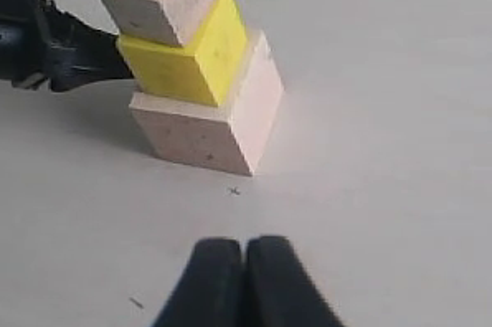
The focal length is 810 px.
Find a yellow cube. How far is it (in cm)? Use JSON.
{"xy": [197, 71], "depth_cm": 52.6}
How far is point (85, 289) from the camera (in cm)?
59.2
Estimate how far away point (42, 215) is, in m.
0.64
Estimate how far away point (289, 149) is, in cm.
61.8
